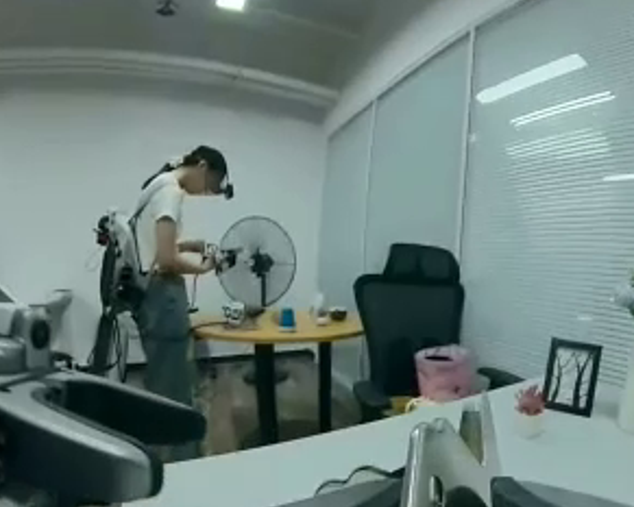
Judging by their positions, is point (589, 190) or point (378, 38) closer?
point (589, 190)

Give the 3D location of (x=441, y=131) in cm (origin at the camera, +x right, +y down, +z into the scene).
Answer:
(62.4, -68.7, 170.9)

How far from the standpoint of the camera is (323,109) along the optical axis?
371.9cm

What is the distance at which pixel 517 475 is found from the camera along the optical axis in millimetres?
316

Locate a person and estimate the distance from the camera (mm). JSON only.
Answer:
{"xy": [162, 307], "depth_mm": 1425}

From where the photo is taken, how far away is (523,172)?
1.143m

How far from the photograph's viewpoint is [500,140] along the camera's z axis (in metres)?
1.289

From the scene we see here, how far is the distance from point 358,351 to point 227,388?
1149mm

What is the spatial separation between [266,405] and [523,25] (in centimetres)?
218.0

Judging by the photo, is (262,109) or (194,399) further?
(262,109)

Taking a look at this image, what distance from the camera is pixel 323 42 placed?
3442 mm

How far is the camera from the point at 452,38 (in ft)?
5.498

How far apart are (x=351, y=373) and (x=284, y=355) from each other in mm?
1187

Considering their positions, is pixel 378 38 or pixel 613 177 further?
pixel 378 38

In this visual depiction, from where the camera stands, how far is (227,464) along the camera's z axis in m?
0.431

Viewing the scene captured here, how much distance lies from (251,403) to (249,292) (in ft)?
3.027

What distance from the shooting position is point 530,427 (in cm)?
40.3

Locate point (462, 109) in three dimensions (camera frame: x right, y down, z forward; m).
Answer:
(0.678, -0.762, 1.550)
